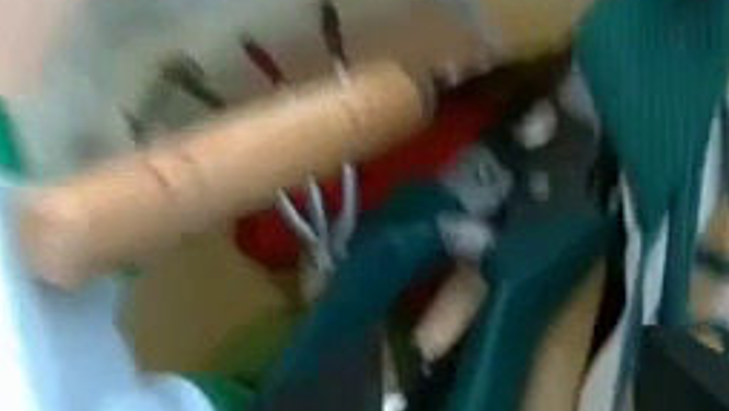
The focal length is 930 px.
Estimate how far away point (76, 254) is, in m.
0.145
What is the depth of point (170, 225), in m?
0.155
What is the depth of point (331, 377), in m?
0.089
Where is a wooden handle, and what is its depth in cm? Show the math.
Location: (165, 194)
Endpoints: (209, 125), (244, 210)
Size in the image = √((244 − 209)² + (210 − 125)²) = 92 px
Physical size ≈ 1.6 cm
Distance from the camera = focal length × physical size ÷ size in the image = 930 × 1.6 ÷ 92 = 16.2 cm
